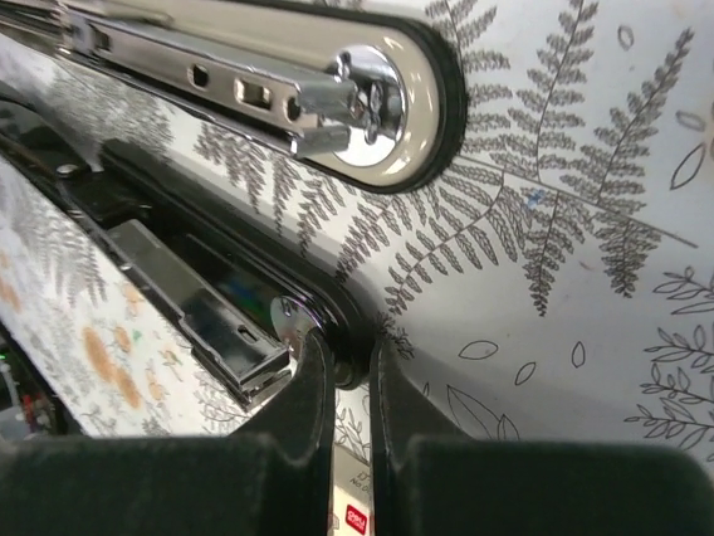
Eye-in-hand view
Is the point at (250, 230) set back farther from the camera than the point at (663, 321)?
(1) Yes
(2) No
Answer: 1
How far apart, point to point, are the point at (449, 200) and the point at (625, 336)?
(1) 2 cm
(2) 5 cm
(3) 11 cm
Answer: 2
The point at (449, 200) and the point at (88, 54): which of them is farther from the lens?
(1) the point at (449, 200)
(2) the point at (88, 54)
Answer: 2
What's the as-the-crow-flies distance from the point at (240, 243) to the point at (343, 183)?
(1) 6 cm
(2) 4 cm
Answer: 2
Work out which of the point at (625, 336) and the point at (343, 183) is closer to the camera.
(1) the point at (625, 336)
(2) the point at (343, 183)
Answer: 1
